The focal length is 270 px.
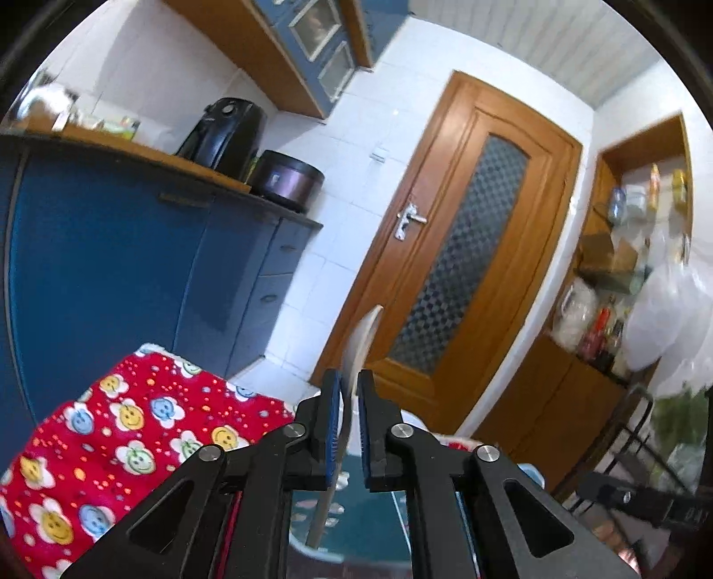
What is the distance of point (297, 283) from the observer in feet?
4.519

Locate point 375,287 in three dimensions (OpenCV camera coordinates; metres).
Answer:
(0.114, -0.082, 1.294)

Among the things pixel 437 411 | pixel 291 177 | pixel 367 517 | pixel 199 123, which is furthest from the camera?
pixel 437 411

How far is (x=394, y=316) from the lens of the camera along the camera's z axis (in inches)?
51.38

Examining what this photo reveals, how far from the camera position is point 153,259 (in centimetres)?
45.1

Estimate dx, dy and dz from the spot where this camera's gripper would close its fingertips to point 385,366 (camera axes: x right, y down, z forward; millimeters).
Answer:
(173, 273, 1221)

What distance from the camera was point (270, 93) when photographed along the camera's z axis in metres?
1.018

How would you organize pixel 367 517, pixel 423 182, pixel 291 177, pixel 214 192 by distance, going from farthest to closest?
pixel 423 182
pixel 291 177
pixel 214 192
pixel 367 517

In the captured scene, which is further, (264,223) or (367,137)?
(367,137)

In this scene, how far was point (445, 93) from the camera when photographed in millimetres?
1063

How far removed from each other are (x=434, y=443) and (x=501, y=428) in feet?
4.065

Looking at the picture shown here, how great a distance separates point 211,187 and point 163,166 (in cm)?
16.4

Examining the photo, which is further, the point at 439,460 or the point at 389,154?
the point at 389,154

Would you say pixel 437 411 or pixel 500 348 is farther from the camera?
pixel 437 411

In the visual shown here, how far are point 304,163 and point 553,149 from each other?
52.01 inches

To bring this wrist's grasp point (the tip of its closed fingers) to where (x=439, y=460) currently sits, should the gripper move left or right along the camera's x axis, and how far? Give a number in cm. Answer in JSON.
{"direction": "right", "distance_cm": 2.5}

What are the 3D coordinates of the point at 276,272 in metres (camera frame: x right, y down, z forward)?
(-0.313, -0.139, 1.130)

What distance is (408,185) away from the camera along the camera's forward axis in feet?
3.904

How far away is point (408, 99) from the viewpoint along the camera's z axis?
1.119m

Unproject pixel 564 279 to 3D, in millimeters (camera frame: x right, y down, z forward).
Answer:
(1032, -126, 1037)

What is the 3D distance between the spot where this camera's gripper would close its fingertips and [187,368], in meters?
0.259

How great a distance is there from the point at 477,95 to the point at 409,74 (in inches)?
15.20

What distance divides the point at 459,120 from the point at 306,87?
0.763 m

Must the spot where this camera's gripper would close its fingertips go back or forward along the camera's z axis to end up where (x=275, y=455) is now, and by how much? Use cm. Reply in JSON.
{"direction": "back", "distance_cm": 6.3}

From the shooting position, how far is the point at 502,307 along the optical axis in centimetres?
122.2

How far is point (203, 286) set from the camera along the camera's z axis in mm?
674

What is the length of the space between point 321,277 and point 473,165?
95.0 cm
